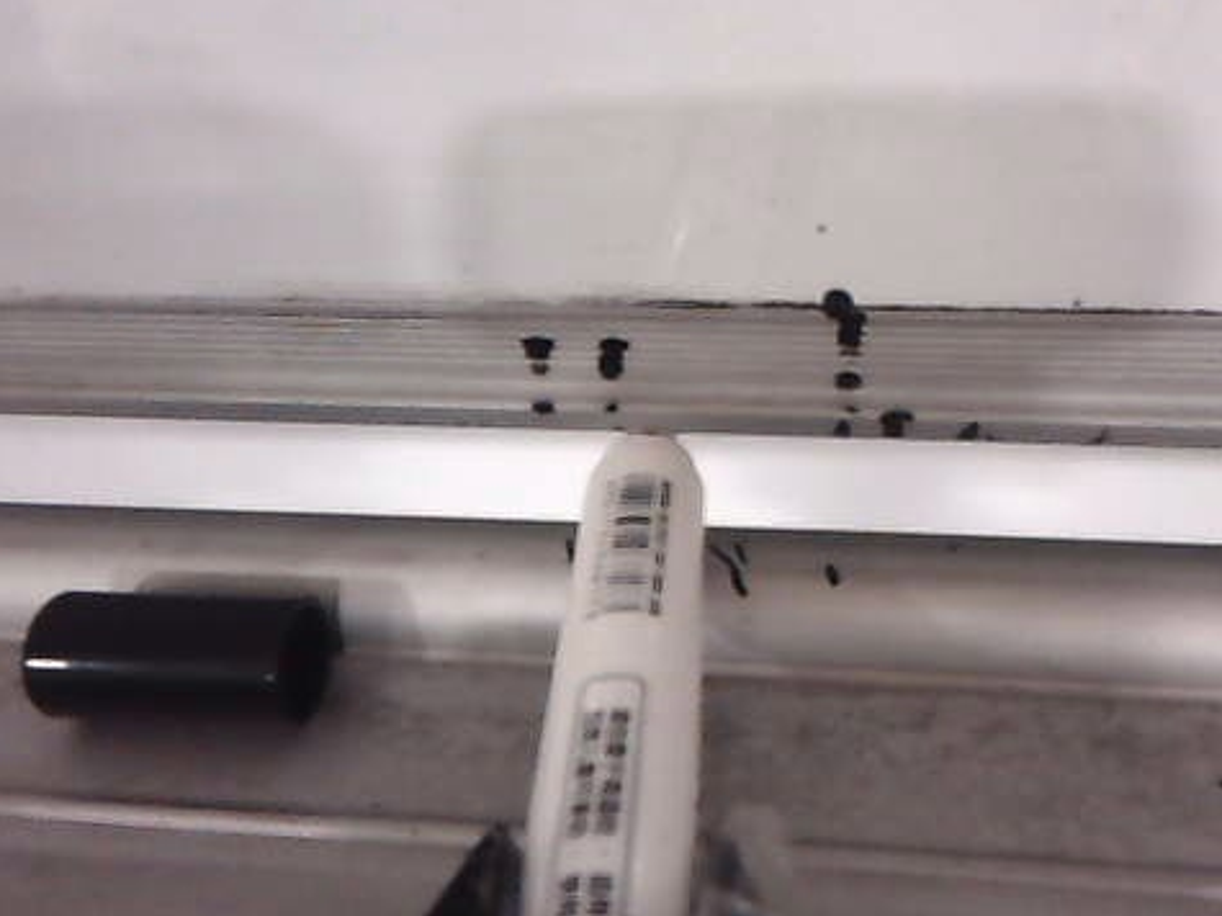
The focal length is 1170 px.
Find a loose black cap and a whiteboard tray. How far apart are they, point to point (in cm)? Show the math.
Loose black cap: at (183, 652), depth ~ 13.8 cm
Whiteboard tray: at (1102, 487), depth ~ 14.1 cm
Difference across the image ~ 11.0 cm
Depth difference = 14.1 - 13.8 = 0.3 cm
Distance = sqrt(difference across the image**2 + depth difference**2) = sqrt(11.0**2 + 0.3**2) = 11.0 cm
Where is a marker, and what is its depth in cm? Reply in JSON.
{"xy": [608, 762], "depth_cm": 9.8}
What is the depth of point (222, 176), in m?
0.133
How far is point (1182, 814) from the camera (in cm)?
12.4
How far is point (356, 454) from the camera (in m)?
0.151
